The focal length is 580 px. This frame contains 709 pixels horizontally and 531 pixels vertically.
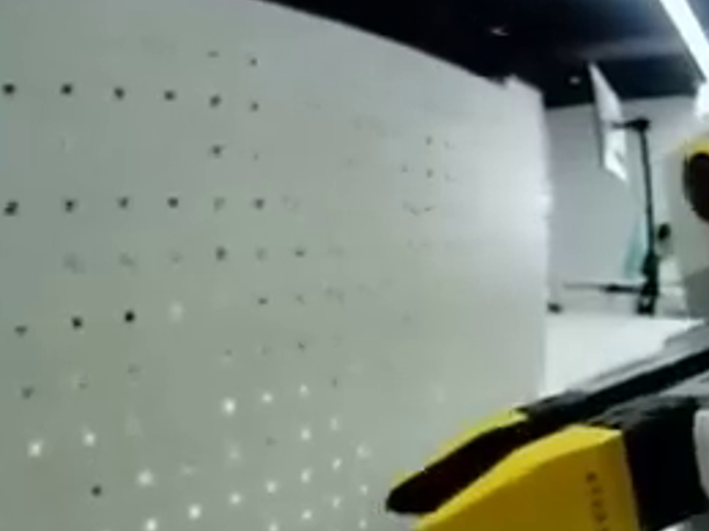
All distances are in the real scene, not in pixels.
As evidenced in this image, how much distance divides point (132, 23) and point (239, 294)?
146 millimetres

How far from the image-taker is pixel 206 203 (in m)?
0.275

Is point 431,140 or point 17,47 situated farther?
point 431,140

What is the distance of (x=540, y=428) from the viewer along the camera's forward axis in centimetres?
16.2

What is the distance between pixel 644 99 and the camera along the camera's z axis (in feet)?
16.167

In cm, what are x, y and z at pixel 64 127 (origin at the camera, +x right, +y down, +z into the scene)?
(-12.1, -6.3, 22.2)

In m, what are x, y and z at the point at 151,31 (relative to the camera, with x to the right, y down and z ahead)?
(-0.092, -0.116, 0.252)

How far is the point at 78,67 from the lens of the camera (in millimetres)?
226

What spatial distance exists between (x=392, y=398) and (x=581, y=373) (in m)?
0.757

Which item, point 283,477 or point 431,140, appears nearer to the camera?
point 283,477

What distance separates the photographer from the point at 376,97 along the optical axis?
0.366 metres

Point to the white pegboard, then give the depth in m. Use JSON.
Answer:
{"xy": [31, 395], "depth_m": 0.210}

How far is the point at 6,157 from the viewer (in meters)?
0.204

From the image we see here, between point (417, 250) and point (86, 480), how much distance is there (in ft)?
0.842

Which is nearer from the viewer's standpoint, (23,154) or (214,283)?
(23,154)

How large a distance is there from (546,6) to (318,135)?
4150 millimetres

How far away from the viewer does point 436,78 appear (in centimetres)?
41.6

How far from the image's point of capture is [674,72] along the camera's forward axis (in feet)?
15.196
